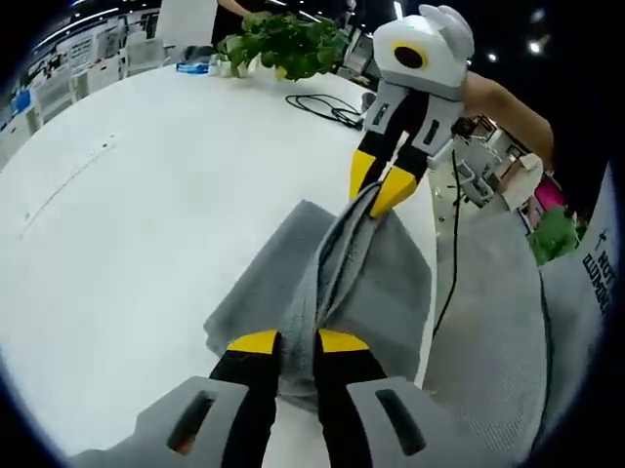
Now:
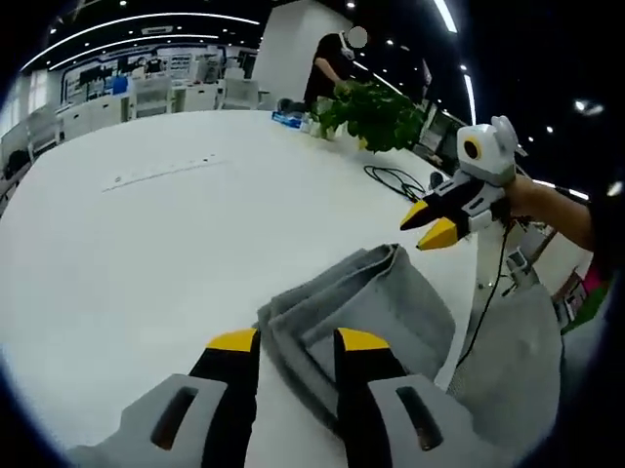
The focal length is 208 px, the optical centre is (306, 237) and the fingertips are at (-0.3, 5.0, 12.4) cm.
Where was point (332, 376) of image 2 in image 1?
[312, 374]
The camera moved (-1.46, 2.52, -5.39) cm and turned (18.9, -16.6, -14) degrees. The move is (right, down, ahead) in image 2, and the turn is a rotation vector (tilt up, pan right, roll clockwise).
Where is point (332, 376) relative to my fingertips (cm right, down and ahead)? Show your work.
In image 1: (312, 374)
Lens distortion: significant, but it mostly cancels in the depth
Without the rotation = (312, 374) rotated by (-18.9, 16.6, 14) degrees = (329, 518)
Disparity in y = 518 - 376 = 142 px
Pixels from centre = 518 - 237 = 281 px
Depth = (focal length * move down - pixels from centre * move ahead) / disparity = (208 * 2.52 - 281 * (-5.39)) / 142 = (524.16 - (-1514.59)) / 142 = 2038.75 / 142 = 14.4 cm
Right of the camera: about 2.2 cm
Down from the camera: about 11.7 cm
Offset = (right, down, depth) - fingertips = (2.2, 11.7, 14.4) - (-0.3, 5.0, 12.4) = (2.5, 6.7, 2.0) cm
Between the fingers? no
